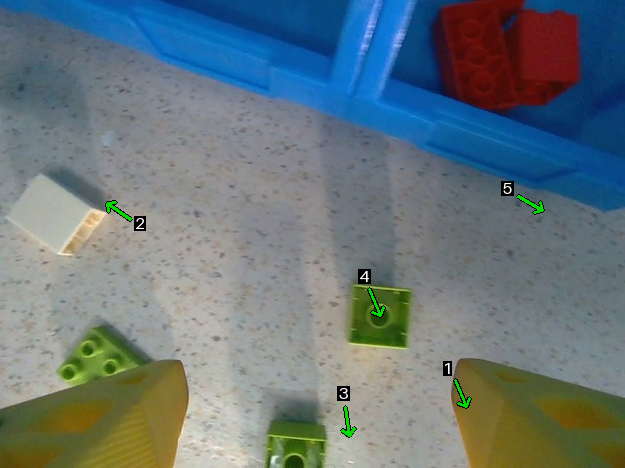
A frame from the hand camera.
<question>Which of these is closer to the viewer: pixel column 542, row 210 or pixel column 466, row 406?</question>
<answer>pixel column 466, row 406</answer>
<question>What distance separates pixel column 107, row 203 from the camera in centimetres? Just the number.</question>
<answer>22.8</answer>
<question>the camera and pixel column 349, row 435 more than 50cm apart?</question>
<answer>nope</answer>
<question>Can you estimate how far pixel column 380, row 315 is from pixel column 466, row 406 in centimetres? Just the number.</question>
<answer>11.9</answer>
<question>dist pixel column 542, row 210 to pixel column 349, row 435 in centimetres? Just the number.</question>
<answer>17.7</answer>
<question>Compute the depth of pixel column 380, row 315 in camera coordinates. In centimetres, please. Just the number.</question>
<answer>20.5</answer>
